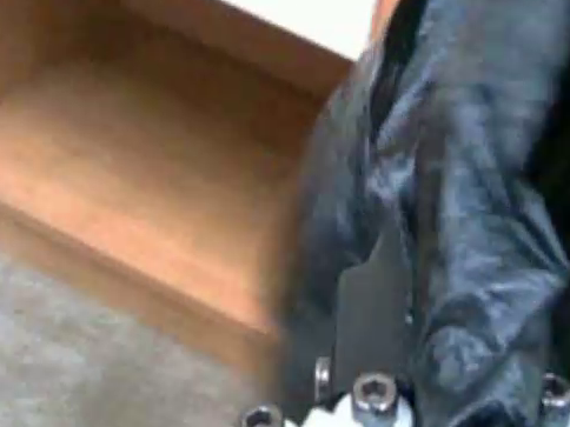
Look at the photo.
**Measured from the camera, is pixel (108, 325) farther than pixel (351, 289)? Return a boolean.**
True

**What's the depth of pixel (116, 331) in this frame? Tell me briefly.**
Roughly 567 millimeters.

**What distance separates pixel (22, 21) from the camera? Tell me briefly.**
I'd estimate 639 millimeters.

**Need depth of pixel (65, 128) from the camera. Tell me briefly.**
625 millimeters from the camera.

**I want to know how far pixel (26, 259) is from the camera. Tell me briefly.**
Close to 597 millimeters.

